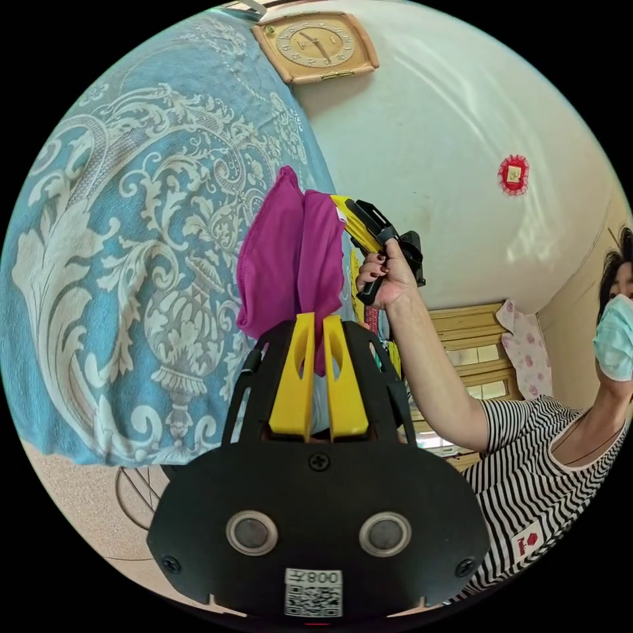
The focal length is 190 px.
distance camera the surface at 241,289 20.7 cm
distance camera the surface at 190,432 11.3 cm
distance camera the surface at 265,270 24.4 cm
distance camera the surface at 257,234 24.0 cm
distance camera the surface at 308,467 4.5 cm
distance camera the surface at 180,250 13.3 cm
